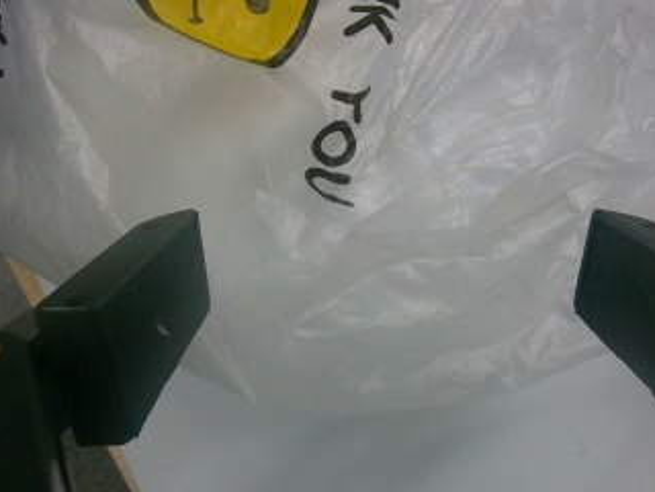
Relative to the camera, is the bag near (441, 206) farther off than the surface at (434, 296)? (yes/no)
Yes.
